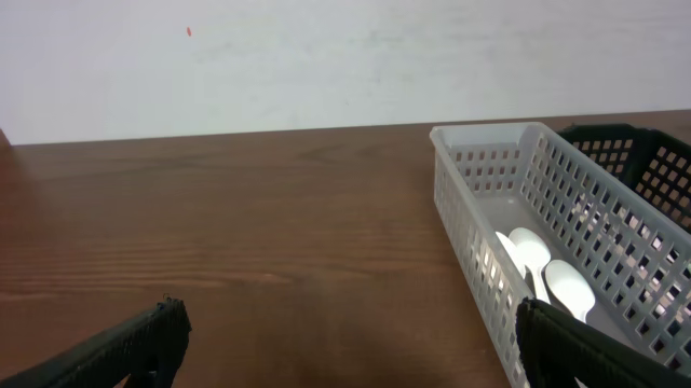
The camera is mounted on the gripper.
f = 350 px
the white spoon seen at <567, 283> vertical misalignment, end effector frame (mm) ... down: 125
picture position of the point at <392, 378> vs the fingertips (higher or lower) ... lower
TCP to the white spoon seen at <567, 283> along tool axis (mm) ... 160
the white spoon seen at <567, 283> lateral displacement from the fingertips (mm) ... right: 186
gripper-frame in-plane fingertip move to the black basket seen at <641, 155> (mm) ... right: 319, then down: 56
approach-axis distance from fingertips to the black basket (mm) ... 287
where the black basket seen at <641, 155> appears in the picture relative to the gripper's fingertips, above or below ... above
